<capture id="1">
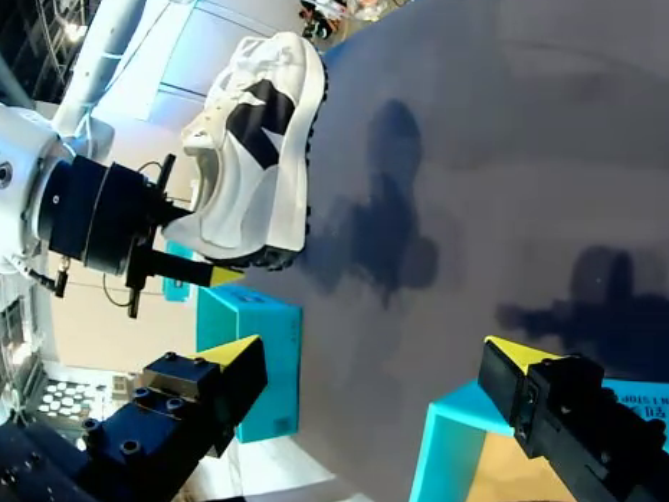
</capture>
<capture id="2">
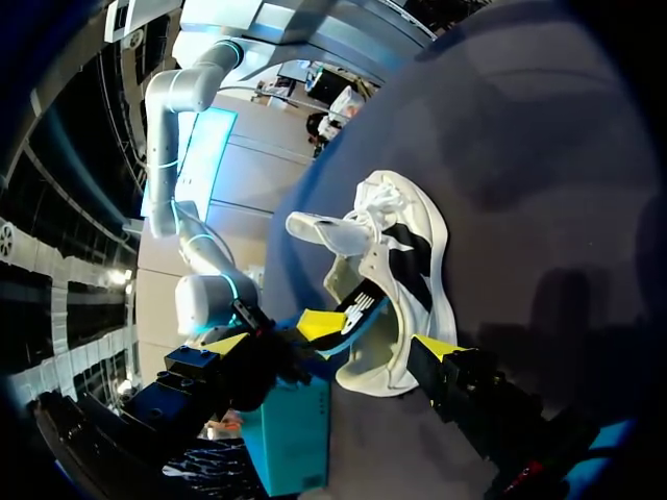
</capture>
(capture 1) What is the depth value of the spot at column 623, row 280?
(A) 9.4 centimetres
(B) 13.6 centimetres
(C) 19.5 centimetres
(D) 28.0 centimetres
C
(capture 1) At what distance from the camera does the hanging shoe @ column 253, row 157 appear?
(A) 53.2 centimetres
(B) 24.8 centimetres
B
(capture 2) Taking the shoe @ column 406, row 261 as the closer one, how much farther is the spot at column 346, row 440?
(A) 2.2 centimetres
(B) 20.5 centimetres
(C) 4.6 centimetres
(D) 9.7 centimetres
D
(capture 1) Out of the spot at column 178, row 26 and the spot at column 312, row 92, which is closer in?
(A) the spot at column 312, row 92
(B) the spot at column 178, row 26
A
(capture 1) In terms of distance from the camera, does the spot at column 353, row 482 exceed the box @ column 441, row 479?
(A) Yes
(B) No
A
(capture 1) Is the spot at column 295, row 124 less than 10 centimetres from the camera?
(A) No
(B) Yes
A
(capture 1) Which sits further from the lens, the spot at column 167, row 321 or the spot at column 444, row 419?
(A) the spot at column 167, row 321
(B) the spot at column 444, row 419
A
